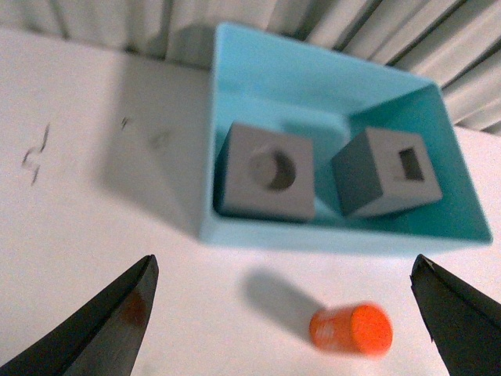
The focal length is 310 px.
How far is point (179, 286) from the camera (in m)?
0.317
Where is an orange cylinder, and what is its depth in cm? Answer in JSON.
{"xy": [355, 329], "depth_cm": 26.3}
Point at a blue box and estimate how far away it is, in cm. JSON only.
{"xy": [357, 99], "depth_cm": 45.2}
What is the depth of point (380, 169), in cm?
35.3
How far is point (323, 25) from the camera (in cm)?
36.6
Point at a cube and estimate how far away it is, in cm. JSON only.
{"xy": [383, 170], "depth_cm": 35.4}
